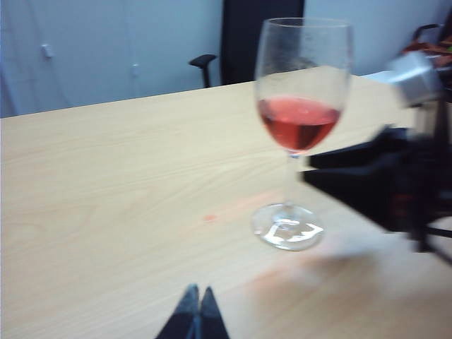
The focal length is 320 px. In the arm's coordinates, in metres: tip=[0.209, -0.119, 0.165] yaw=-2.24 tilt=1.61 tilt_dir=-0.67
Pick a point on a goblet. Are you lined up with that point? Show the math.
Goblet: at (303, 120)
Where the gripper would land, going straight down: below the picture
Error right in the picture ~ 0.064 m
Error up in the picture ~ 0.176 m
Picture right, in the arm's axes = (cos(yaw), sin(yaw)) = (cos(-2.24), sin(-2.24)) = (-0.620, -0.784)
Picture up, in the arm's axes = (-sin(yaw), cos(yaw)) = (0.784, -0.620)
Move = error right * picture right + error up * picture up = 0.064 * (-0.620, -0.784) + 0.176 * (0.784, -0.620) = (0.098, -0.159) m
Goal = tip + move = (0.209, -0.119) + (0.098, -0.159) = (0.307, -0.278) m
Length of the move = sqrt(0.098**2 + (-0.159)**2) = 0.187 m
Lined up (within 0.02 m)? 0.187 >= 0.02, so no
